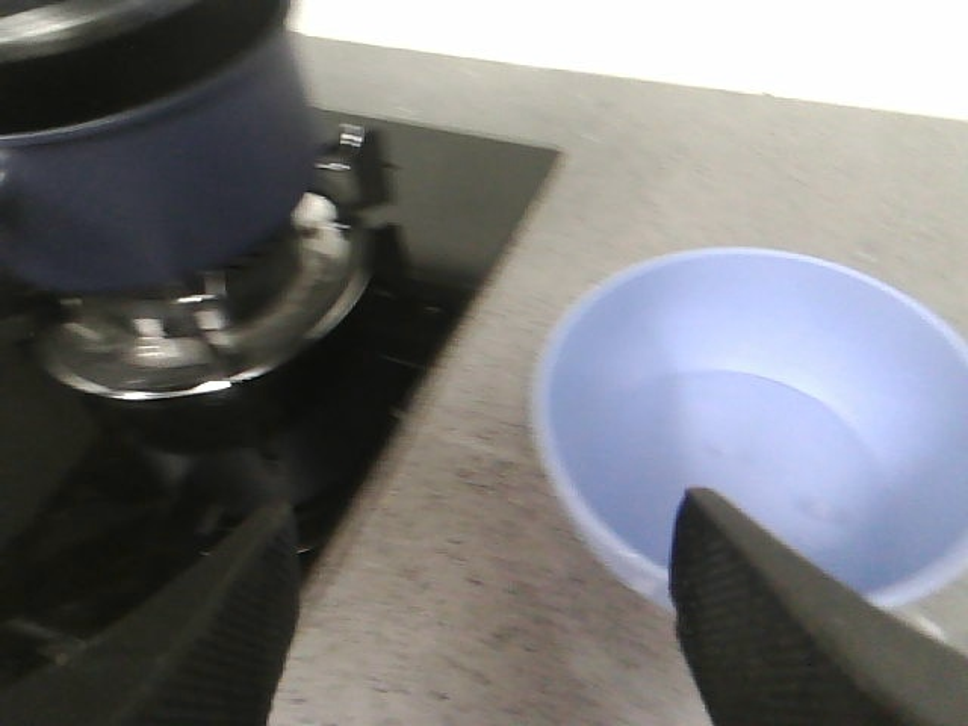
With 300 mm more along my pointing direction, would I still be short of the light blue bowl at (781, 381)? Reply YES or NO. NO.
In image terms, is the light blue bowl left of the end effector? Reply YES or NO. NO.
